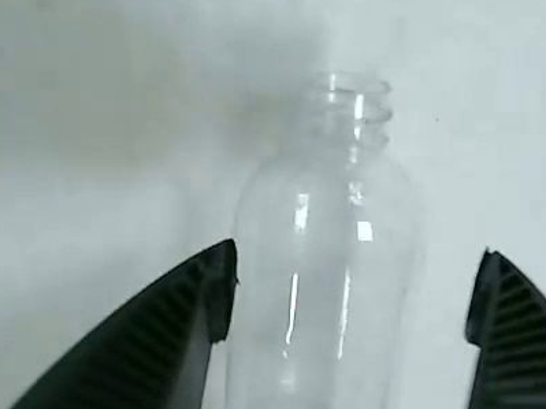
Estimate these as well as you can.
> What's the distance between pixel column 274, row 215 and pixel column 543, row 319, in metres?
0.067 metres
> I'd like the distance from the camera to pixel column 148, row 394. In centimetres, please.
9.2 centimetres
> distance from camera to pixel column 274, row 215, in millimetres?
151 millimetres
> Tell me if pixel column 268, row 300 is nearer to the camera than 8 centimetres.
no
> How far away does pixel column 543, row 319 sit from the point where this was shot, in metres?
0.105 metres
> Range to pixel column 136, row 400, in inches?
3.6 inches
